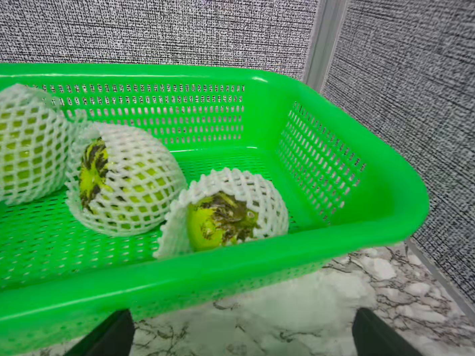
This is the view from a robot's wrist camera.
Query: Please estimate how far the green basket at 32,277 lies ahead of the gripper tips along its pointing axis. (in centimetres)
Result: 6.5
